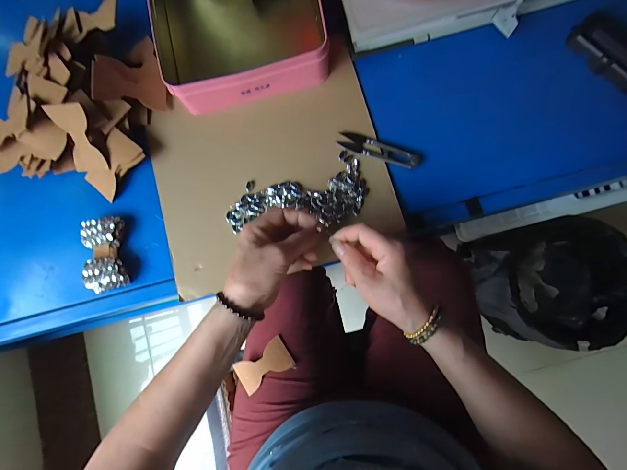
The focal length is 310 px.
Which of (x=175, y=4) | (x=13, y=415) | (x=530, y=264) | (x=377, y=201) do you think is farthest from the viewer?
(x=13, y=415)

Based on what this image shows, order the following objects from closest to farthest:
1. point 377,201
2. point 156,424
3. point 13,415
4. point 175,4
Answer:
point 156,424 < point 377,201 < point 175,4 < point 13,415

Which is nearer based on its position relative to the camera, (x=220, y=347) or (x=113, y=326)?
(x=220, y=347)

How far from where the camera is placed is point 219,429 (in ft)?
1.646

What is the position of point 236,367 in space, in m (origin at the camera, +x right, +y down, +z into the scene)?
(-0.111, 0.189, 0.436)

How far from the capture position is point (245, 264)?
27.9cm

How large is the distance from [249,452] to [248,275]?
0.293 meters

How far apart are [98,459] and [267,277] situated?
0.205 meters

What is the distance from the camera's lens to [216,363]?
0.918 feet

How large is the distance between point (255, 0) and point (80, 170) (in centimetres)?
32.9

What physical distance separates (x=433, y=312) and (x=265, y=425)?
0.284m

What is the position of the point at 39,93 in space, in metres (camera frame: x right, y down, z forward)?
(-0.331, -0.171, 0.369)

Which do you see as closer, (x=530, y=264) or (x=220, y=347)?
(x=220, y=347)

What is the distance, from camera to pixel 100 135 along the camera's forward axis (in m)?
0.390

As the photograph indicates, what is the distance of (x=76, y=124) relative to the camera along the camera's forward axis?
1.188ft

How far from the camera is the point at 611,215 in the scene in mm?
928

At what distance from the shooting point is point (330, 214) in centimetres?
37.0

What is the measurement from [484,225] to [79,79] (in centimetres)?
84.1

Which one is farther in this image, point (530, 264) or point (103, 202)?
point (530, 264)

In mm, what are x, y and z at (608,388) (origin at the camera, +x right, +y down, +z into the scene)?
(1137, 593, 1179)

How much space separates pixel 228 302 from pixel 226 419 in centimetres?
33.8

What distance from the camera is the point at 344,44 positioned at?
1.315 feet

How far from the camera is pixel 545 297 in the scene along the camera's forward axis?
766 mm
